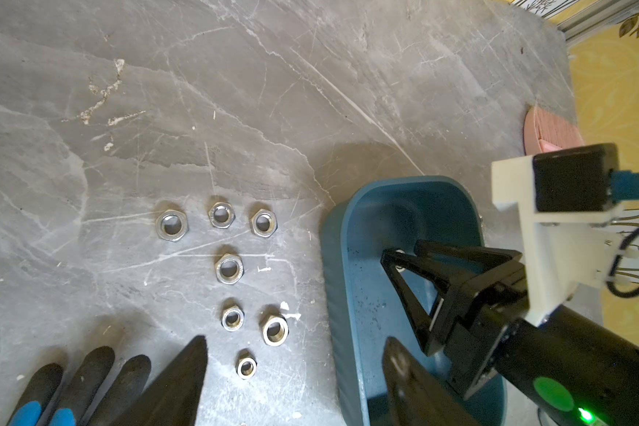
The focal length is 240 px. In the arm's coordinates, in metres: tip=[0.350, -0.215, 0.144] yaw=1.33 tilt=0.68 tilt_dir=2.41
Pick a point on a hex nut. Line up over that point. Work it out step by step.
Hex nut: at (275, 330)
Where the gripper would land: (237, 288)
Error right in the image ~ 0.036 m
Error up in the image ~ -0.038 m
Image right, in the arm's axes = (cos(yaw), sin(yaw)) = (cos(1.33), sin(1.33)) = (0.238, 0.971)
Image up, in the arm's axes = (-sin(yaw), cos(yaw)) = (-0.971, 0.238)
Move = error right * image right + error up * image up = 0.036 * (0.238, 0.971) + (-0.038) * (-0.971, 0.238) = (0.045, 0.026) m
Target = tip + move = (0.350, -0.215) + (0.045, 0.026) = (0.395, -0.189) m
Length of the move = sqrt(0.045**2 + 0.026**2) = 0.052 m
Already lined up (within 0.02 m)? 0.052 >= 0.02, so no
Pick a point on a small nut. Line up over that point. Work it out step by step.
Small nut: at (229, 265)
Where the gripper would land: (237, 288)
Error right in the image ~ -0.008 m
Error up in the image ~ 0.021 m
Image right, in the arm's axes = (cos(yaw), sin(yaw)) = (cos(1.33), sin(1.33)) = (0.238, 0.971)
Image up, in the arm's axes = (-sin(yaw), cos(yaw)) = (-0.971, 0.238)
Move = error right * image right + error up * image up = -0.008 * (0.238, 0.971) + 0.021 * (-0.971, 0.238) = (-0.022, -0.003) m
Target = tip + move = (0.350, -0.215) + (-0.022, -0.003) = (0.328, -0.218) m
Length of the move = sqrt((-0.022)**2 + (-0.003)**2) = 0.022 m
Already lined up (within 0.02 m)? 0.022 >= 0.02, so no
